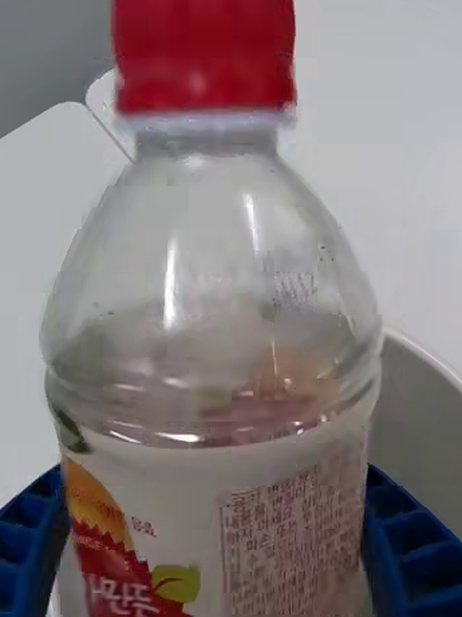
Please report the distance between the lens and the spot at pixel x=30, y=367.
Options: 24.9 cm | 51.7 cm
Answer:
51.7 cm
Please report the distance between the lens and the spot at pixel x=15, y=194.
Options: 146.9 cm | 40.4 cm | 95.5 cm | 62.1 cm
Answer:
62.1 cm
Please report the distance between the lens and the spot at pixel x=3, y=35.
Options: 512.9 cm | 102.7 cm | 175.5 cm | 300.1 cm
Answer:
102.7 cm
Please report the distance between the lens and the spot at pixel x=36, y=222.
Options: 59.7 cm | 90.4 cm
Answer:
59.7 cm
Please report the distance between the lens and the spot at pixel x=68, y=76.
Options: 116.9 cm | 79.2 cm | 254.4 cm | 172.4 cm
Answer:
116.9 cm
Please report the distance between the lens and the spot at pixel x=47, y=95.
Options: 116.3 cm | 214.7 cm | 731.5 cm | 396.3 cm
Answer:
116.3 cm
